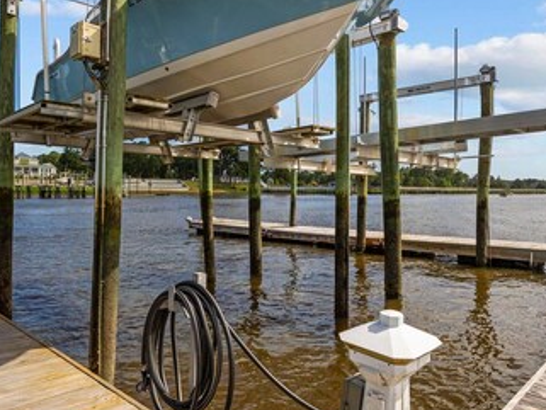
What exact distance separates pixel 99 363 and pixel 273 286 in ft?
26.0

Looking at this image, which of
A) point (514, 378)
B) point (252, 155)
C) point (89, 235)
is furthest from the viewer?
point (89, 235)

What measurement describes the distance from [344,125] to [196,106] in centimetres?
408

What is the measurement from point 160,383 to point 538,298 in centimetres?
1069

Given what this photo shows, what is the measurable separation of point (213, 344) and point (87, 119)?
14.6ft

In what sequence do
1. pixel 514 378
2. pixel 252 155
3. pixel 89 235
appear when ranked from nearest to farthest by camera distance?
pixel 514 378
pixel 252 155
pixel 89 235

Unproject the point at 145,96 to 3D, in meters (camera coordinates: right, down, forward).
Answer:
(-2.20, -1.93, 8.38)

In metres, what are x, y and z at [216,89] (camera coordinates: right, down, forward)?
(-0.89, -1.92, 7.76)

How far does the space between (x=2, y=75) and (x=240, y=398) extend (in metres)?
6.95

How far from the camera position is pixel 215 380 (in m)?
3.18

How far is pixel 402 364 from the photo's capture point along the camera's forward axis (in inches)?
89.7

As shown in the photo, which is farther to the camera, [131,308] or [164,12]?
[131,308]

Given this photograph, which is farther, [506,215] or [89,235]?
[506,215]

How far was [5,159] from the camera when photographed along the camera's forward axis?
361 inches

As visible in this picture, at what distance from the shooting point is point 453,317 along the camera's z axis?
9.92 m

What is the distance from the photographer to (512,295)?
38.2 feet

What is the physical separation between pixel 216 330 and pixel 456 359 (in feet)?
19.2

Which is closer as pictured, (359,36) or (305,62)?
(305,62)

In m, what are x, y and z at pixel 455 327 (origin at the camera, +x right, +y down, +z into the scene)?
(3.72, 2.47, 9.23)

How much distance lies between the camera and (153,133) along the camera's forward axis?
8673 mm

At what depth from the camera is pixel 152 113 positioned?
887 centimetres

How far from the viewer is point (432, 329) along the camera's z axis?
9.19m

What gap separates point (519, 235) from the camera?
26.9 metres
